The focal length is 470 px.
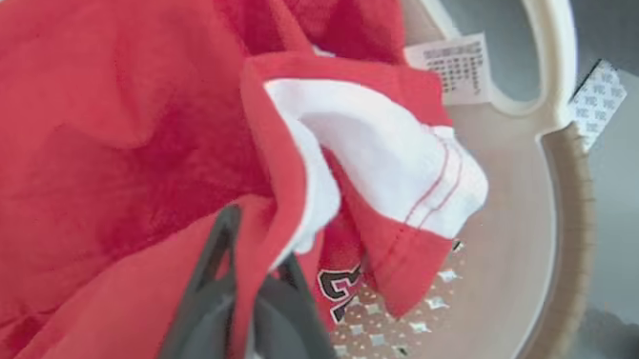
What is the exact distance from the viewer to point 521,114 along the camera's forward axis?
0.16 metres

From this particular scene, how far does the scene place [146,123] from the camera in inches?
6.09

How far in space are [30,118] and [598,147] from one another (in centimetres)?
41.2

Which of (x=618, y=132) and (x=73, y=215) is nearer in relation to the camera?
(x=73, y=215)

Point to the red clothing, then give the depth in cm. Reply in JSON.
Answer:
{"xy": [58, 129], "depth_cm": 14.8}

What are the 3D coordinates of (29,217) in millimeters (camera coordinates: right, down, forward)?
(-103, 13, 149)

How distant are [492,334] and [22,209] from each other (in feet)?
0.56

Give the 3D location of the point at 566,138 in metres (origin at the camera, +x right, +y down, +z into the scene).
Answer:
(0.074, -0.012, 0.156)

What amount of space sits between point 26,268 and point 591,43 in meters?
0.36

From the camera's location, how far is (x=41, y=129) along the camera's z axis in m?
0.15

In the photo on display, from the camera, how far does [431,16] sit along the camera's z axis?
0.16m

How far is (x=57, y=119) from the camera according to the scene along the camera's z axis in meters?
0.15

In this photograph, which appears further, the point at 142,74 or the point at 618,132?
the point at 618,132

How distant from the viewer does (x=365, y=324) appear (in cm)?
20.9

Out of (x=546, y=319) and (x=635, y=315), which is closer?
(x=546, y=319)

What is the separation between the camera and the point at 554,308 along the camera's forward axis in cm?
15.9

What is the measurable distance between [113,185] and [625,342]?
403mm

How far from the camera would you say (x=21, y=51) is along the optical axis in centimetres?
14.4
